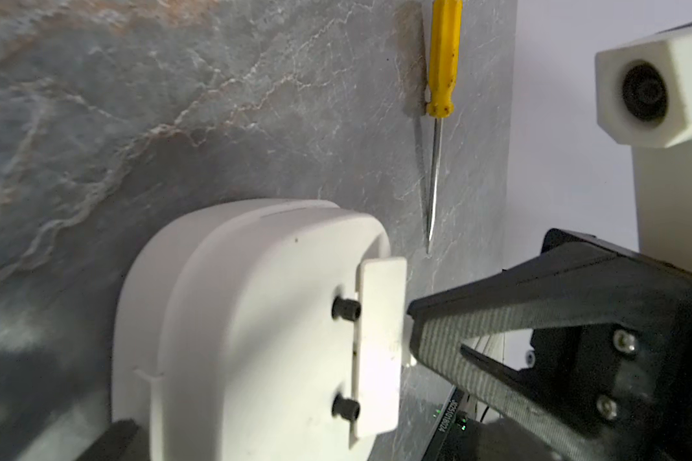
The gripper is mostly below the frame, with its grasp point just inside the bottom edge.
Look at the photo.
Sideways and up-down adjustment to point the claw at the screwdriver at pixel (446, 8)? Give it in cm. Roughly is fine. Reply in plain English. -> The lateral and vertical move bringing the gripper in line with the screwdriver at pixel (446, 8) is 8 centimeters right and 6 centimeters up.
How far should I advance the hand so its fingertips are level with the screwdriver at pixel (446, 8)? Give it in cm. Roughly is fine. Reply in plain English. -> For the fingertips to be even with the screwdriver at pixel (446, 8), the arm must advance 22 centimeters.
